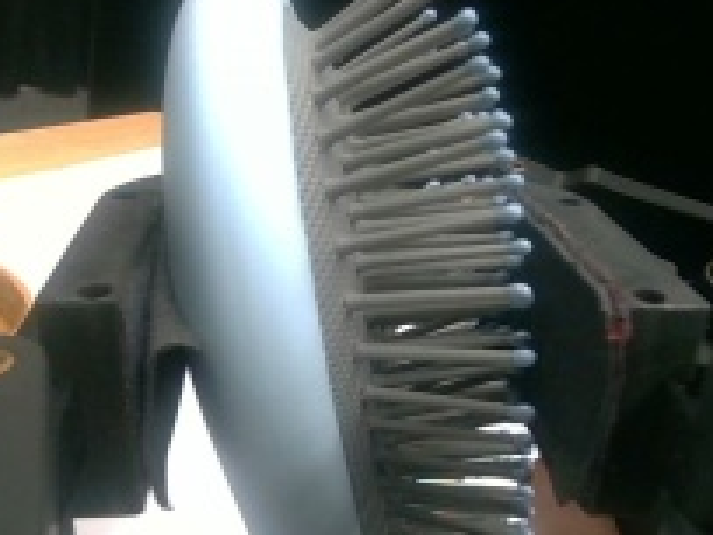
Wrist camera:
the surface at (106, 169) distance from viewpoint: 51.5 cm
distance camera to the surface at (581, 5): 118.7 cm
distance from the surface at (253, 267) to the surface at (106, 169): 46.3 cm
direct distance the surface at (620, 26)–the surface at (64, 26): 161.0 cm
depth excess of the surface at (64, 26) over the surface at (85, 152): 158.3 cm
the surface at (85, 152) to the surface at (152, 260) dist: 50.8 cm
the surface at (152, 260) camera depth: 9.5 cm
